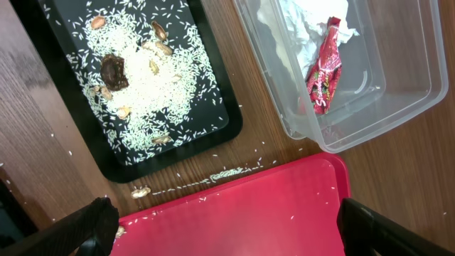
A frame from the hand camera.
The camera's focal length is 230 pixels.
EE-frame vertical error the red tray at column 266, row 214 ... 22 centimetres down
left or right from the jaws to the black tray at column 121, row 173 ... Left
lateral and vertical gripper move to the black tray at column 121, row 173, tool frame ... 14 centimetres left and 12 centimetres down
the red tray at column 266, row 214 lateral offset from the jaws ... 6 centimetres right
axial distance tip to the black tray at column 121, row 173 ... 18 centimetres
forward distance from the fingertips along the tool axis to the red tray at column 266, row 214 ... 21 centimetres
